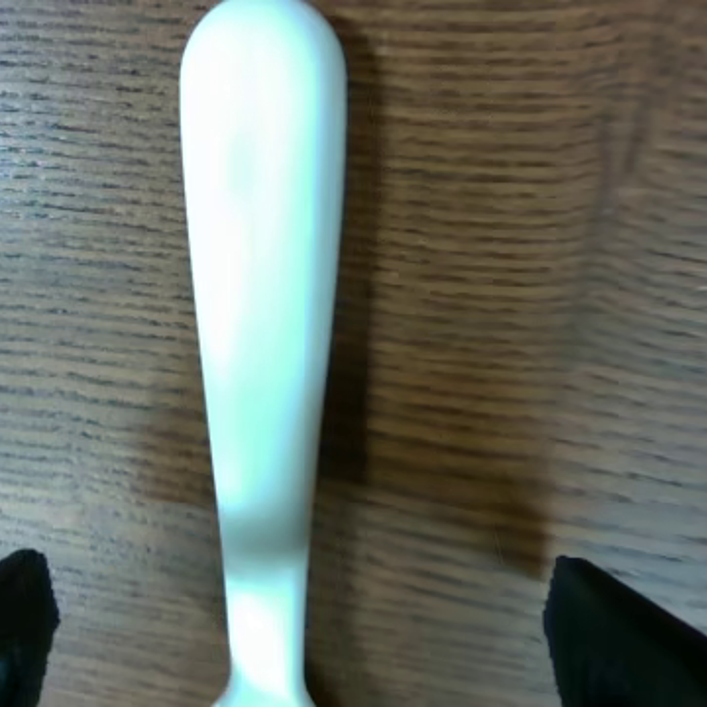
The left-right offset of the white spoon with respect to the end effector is 0.2 inches to the left.
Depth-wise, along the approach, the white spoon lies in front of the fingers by 0.7 inches.
